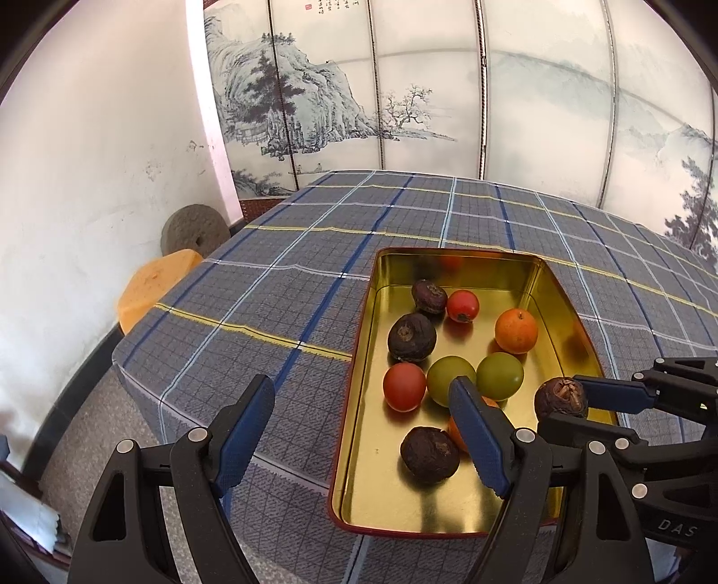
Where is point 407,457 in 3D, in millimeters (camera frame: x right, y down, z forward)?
(27, 88, 139)

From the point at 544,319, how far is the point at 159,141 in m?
1.763

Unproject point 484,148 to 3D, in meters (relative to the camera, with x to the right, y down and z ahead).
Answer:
(0.438, -0.548, 0.790)

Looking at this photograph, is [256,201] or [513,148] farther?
[256,201]

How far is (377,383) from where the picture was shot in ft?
0.685

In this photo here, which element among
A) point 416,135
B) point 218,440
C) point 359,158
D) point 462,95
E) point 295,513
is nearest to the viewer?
point 218,440

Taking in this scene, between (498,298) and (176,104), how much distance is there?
5.916ft

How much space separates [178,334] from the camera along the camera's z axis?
270 mm

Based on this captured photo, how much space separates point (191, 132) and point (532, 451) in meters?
1.880

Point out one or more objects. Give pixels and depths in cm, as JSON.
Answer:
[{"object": "gold tray", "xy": [373, 503], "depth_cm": 14.0}, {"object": "dark brown wrinkled fruit", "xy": [561, 398], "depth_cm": 10.9}, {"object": "plaid tablecloth", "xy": [269, 292], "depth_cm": 30.7}, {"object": "grey millstone", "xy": [193, 229], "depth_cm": 134.6}, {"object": "painted folding screen", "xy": [404, 90], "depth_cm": 85.4}, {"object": "orange stool", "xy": [153, 283], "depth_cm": 67.8}]

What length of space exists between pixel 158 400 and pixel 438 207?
50.0 cm

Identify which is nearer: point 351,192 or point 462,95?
point 351,192

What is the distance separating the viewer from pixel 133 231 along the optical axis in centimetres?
106.3

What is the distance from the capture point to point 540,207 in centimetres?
46.4

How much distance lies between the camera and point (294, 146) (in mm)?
1247

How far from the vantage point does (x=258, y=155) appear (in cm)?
133.9

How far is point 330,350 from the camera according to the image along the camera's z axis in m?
0.241

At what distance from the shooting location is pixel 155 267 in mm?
755
